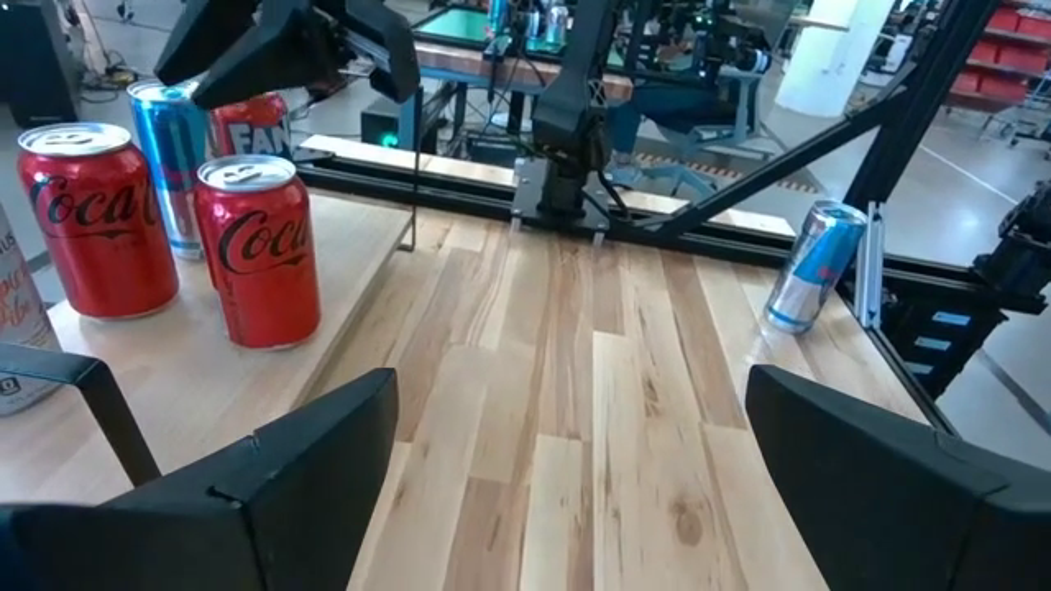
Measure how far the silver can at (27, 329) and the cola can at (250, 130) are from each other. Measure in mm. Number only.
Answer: 231
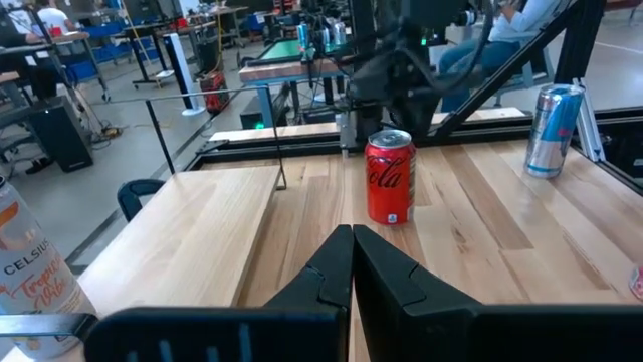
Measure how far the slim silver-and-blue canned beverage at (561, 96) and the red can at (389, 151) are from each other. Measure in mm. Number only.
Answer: 269
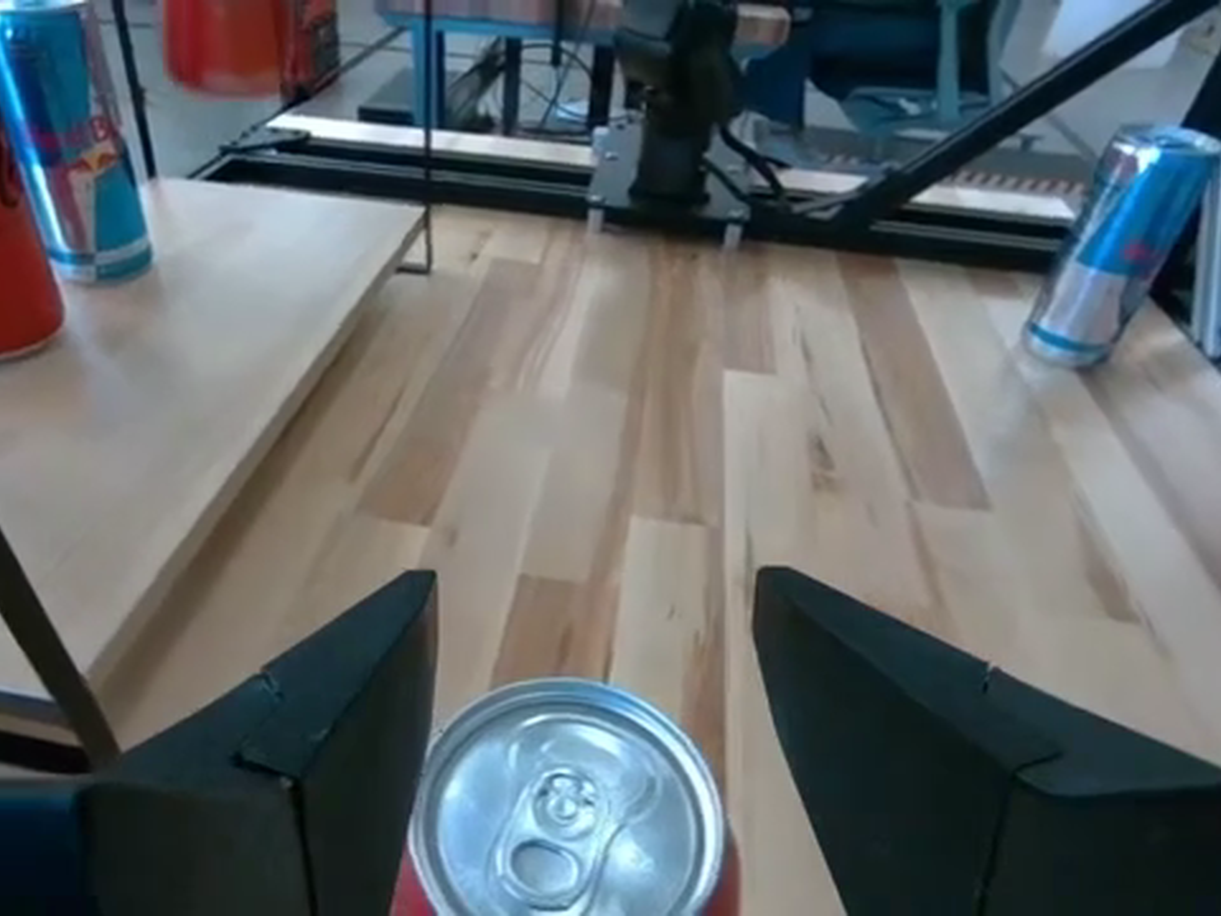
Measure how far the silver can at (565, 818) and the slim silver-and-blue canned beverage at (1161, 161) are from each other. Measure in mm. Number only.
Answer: 496
